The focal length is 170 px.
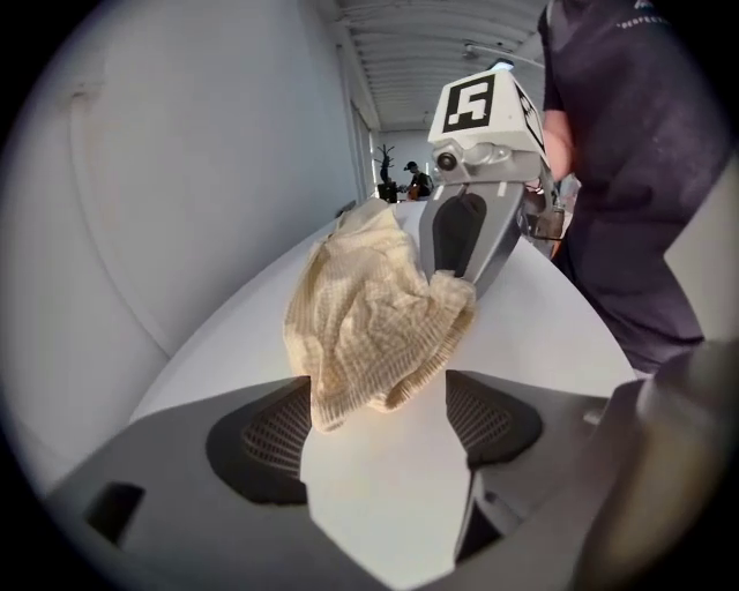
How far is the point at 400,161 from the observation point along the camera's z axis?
3.85m

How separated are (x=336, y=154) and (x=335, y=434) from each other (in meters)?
1.51

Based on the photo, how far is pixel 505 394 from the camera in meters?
0.05

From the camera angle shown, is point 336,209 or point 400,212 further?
point 336,209

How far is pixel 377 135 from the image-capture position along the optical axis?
3.51 meters

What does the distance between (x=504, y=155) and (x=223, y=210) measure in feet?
1.66

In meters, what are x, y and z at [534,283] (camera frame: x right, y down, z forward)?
(0.233, -0.016, 0.202)

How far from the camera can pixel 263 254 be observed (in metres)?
0.45

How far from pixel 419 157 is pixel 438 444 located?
5.45 meters

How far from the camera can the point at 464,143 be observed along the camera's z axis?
108mm

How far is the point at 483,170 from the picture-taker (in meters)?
0.11

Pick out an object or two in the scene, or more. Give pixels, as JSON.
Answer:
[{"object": "hem", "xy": [423, 372]}]

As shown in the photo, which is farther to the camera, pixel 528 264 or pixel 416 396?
pixel 528 264

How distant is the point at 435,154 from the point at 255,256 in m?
0.48

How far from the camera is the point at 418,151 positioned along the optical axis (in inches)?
149.85

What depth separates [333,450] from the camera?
0.09 m

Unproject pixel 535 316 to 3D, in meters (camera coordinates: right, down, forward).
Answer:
(0.182, 0.026, 0.156)

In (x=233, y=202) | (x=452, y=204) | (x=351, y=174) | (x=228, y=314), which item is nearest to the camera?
(x=452, y=204)
